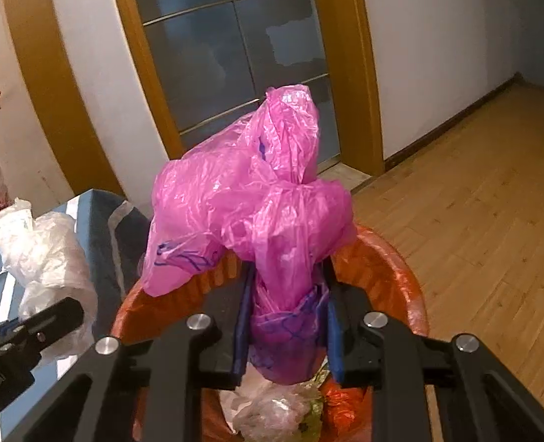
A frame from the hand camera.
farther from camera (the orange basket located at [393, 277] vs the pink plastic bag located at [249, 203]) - The orange basket
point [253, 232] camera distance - 3.9 inches
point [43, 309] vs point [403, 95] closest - Point [43, 309]
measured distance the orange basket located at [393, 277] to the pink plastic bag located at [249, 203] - 7.0 inches
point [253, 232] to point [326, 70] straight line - 65.7 inches
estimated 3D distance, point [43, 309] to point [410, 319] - 9.7 inches
